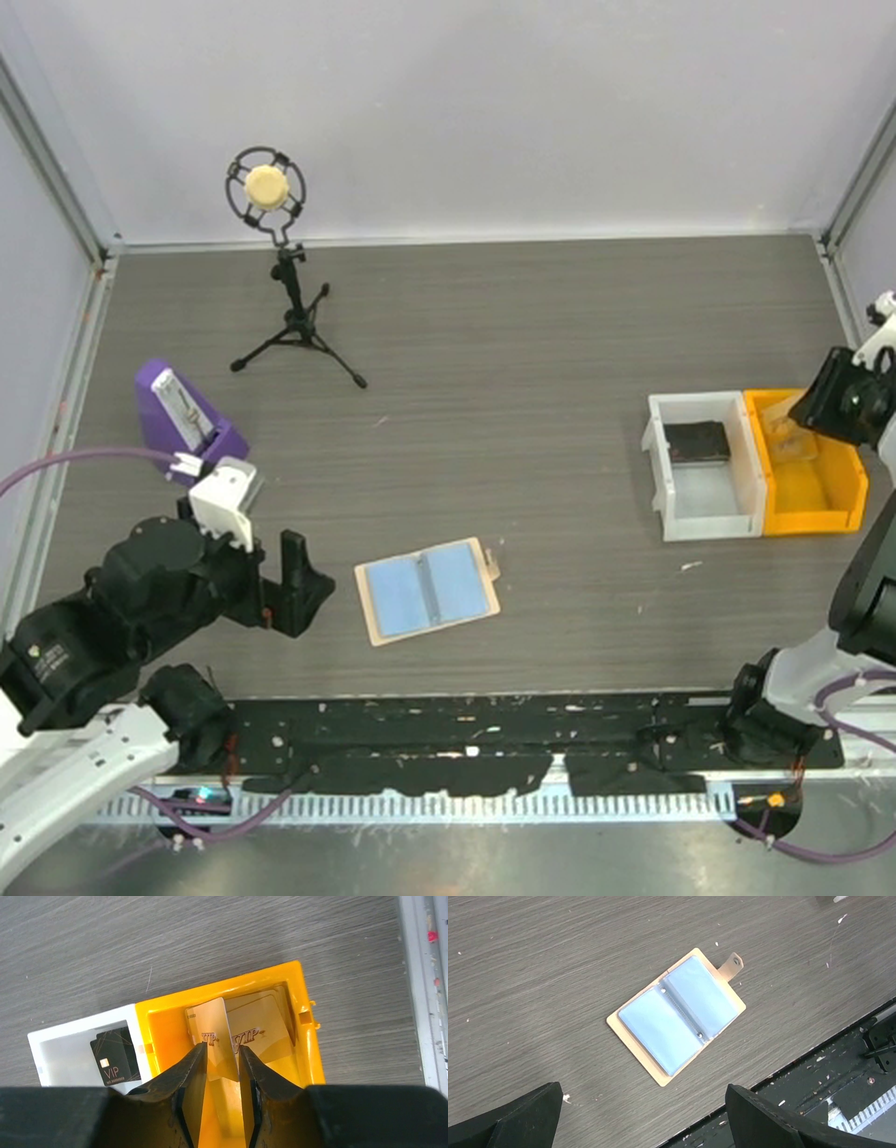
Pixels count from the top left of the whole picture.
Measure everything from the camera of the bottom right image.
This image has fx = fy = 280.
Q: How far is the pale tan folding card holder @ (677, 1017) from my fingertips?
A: about 20.3 cm
